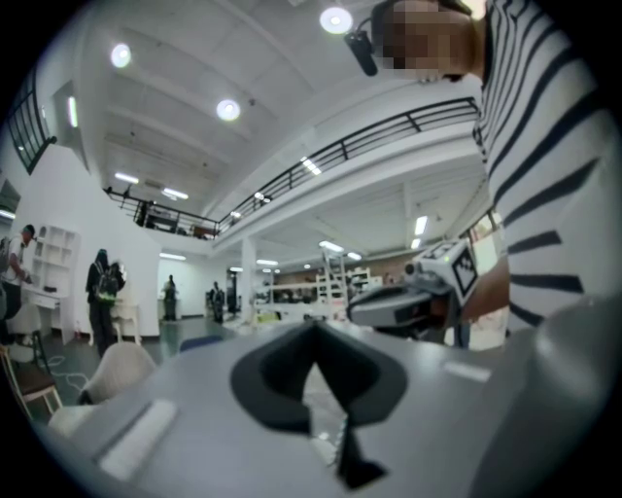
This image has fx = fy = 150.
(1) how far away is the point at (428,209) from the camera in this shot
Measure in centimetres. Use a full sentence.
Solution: Looking through the camera, the point at (428,209) is about 282.4 centimetres away.
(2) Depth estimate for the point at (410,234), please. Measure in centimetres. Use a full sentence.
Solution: From the viewpoint of this photo, the point at (410,234) is 409.5 centimetres away.
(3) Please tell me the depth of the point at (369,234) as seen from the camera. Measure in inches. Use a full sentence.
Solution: The point at (369,234) is at a depth of 172.4 inches.
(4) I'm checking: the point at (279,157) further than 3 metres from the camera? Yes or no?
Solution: Yes
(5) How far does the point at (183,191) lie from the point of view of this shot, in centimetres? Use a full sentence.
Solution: Looking through the camera, the point at (183,191) is about 561.8 centimetres away.
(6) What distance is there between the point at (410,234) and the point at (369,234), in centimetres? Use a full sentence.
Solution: The vector from the point at (410,234) to the point at (369,234) has a length of 133.3 centimetres.
